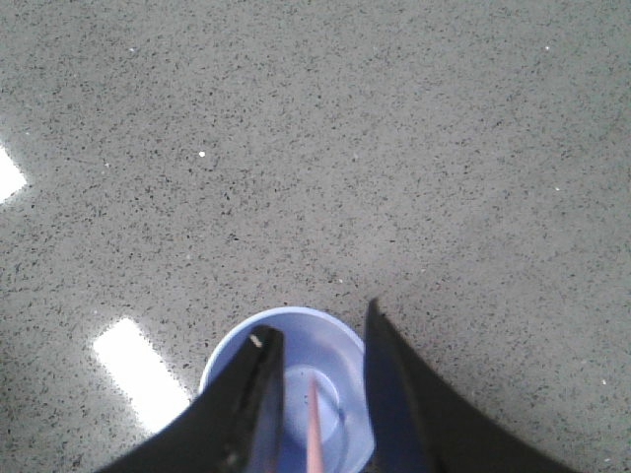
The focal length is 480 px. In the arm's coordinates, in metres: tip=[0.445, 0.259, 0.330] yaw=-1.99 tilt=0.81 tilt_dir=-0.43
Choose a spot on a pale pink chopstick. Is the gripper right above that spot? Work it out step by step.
Pale pink chopstick: pixel (314, 443)
Where the gripper would land: (321, 414)
Error right in the picture ≈ -0.003 m
Error up in the picture ≈ -0.015 m
Picture right, in the arm's axes = (cos(yaw), sin(yaw)) = (cos(-1.99), sin(-1.99)) = (-0.407, -0.913)
Picture up, in the arm's axes = (-sin(yaw), cos(yaw)) = (0.913, -0.407)
Move = error right * picture right + error up * picture up = -0.003 * (-0.407, -0.913) + (-0.015) * (0.913, -0.407) = (-0.012, 0.009) m
New position = tip + move = (0.445, 0.259) + (-0.012, 0.009) = (0.433, 0.268) m
Distance to move = sqrt((-0.012)^2 + 0.009^2) = 0.015 m
Lined up (within 0.02 m)? 0.015 < 0.02, so yes
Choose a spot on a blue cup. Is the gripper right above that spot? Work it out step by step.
Blue cup: pixel (322, 349)
Where the gripper would land: (321, 414)
Error right in the picture ≈ 0.001 m
Error up in the picture ≈ 0.029 m
Picture right, in the arm's axes = (cos(yaw), sin(yaw)) = (cos(-1.99), sin(-1.99)) = (-0.407, -0.913)
Picture up, in the arm's axes = (-sin(yaw), cos(yaw)) = (0.913, -0.407)
Move = error right * picture right + error up * picture up = 0.001 * (-0.407, -0.913) + 0.029 * (0.913, -0.407) = (0.026, -0.013) m
New position = tip + move = (0.445, 0.259) + (0.026, -0.013) = (0.471, 0.246) m
Distance to move = sqrt(0.026^2 + (-0.013)^2) = 0.029 m
Lined up (within 0.02 m)? 0.029 >= 0.02, so no
